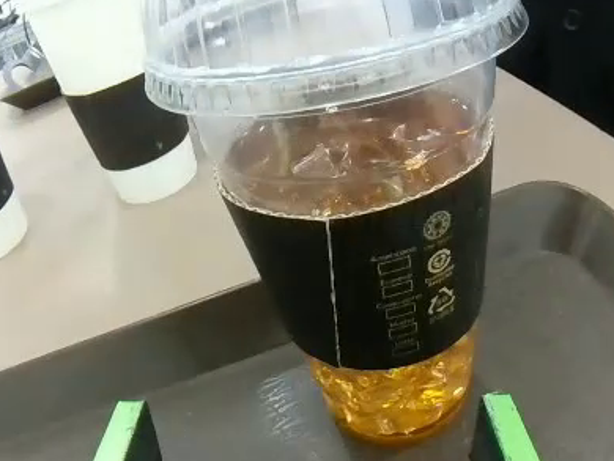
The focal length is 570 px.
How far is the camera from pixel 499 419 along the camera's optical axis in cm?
11.6

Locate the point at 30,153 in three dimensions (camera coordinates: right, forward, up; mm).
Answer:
(-272, 514, 77)

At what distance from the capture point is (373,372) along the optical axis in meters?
0.163

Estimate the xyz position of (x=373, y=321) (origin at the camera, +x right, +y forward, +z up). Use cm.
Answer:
(1.7, 14.6, -2.4)

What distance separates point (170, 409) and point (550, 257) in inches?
7.37

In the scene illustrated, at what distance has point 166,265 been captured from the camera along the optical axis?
0.321 metres

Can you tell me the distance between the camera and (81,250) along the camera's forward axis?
1.159 ft

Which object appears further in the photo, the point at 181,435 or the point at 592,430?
the point at 181,435

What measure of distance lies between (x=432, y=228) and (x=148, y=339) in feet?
0.507

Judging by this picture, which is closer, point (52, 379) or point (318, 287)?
point (318, 287)

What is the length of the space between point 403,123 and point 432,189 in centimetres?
1.8

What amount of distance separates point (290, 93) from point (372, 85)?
0.015m

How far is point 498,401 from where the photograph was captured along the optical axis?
4.84 inches

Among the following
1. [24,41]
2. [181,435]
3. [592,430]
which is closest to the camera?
[592,430]

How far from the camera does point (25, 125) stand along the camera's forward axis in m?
0.591

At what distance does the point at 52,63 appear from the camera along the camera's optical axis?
0.320 m

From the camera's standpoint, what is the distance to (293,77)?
100mm

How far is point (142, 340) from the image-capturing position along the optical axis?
239mm

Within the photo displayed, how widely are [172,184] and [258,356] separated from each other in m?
0.175

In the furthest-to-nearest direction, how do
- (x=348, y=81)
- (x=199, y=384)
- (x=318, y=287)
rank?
(x=199, y=384), (x=318, y=287), (x=348, y=81)

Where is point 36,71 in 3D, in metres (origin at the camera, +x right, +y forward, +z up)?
(-0.400, 0.760, 0.237)

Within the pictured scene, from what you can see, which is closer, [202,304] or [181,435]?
[181,435]
